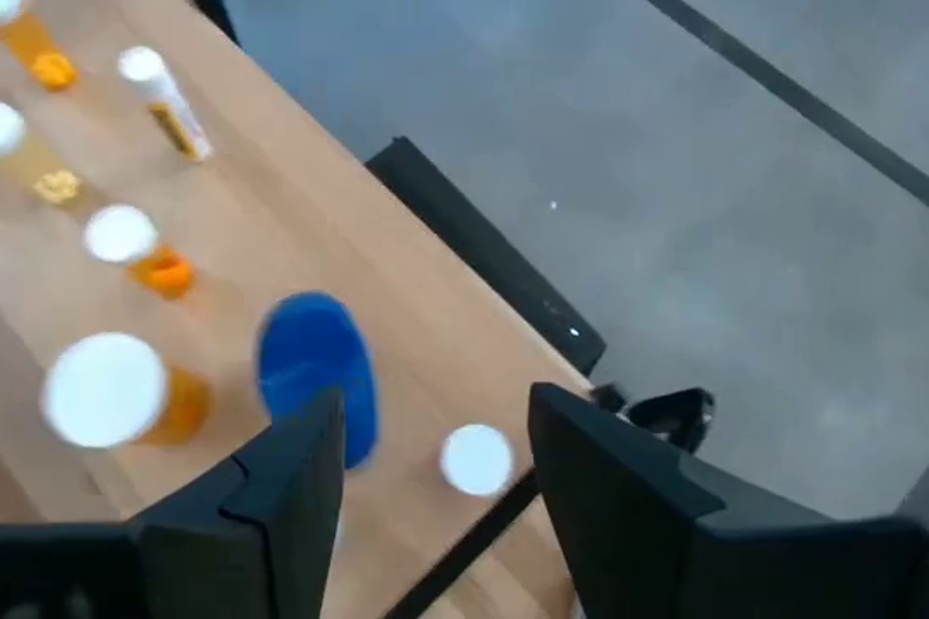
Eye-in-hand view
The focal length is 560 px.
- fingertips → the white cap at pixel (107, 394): 161 mm
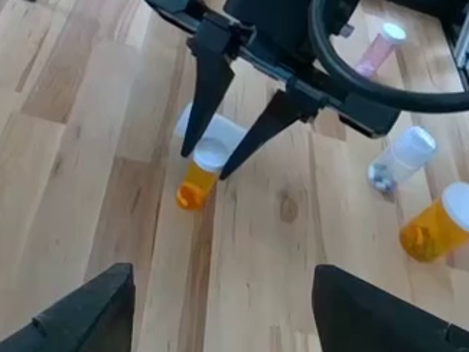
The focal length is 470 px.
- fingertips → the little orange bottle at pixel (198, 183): 241 mm
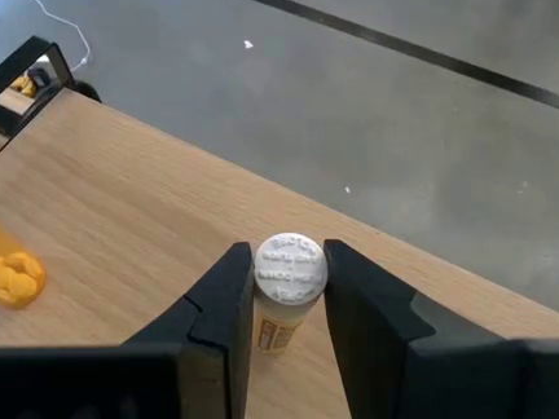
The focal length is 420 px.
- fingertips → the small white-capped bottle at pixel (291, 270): 14 mm
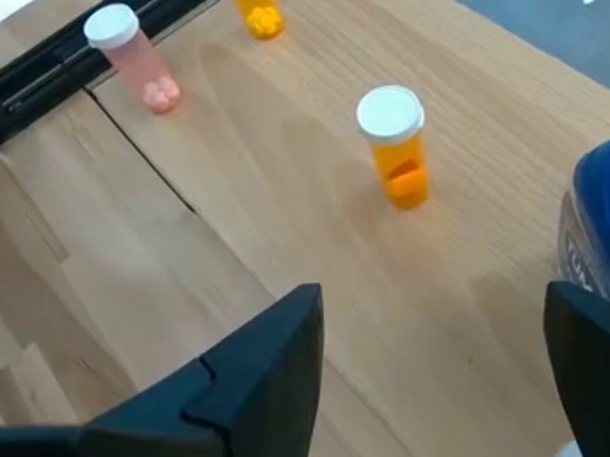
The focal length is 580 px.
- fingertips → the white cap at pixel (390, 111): 136 mm
